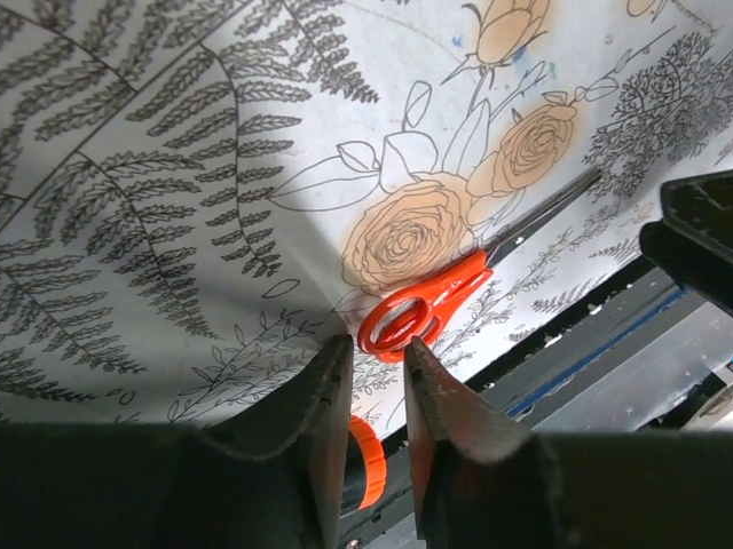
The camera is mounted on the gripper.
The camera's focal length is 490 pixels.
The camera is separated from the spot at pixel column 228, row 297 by 0.114 meters.
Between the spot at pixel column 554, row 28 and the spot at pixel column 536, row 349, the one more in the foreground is the spot at pixel column 554, row 28.
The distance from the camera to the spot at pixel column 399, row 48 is 0.090 meters.
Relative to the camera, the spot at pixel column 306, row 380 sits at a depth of 0.102 meters.
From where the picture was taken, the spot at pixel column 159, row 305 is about 0.106 meters away.
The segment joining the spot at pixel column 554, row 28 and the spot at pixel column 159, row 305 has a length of 0.104 meters.
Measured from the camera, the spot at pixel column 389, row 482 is 0.270 meters away.
